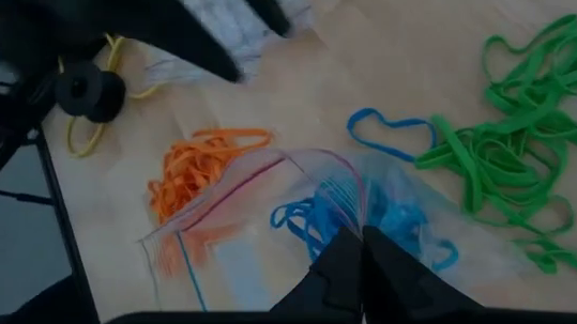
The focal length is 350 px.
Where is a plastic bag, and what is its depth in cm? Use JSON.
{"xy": [231, 252], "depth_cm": 32.3}
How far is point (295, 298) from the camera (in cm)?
6.2
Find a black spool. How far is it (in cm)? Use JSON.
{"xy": [91, 88], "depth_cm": 39.8}
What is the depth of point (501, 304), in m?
0.23
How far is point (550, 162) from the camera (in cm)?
22.4
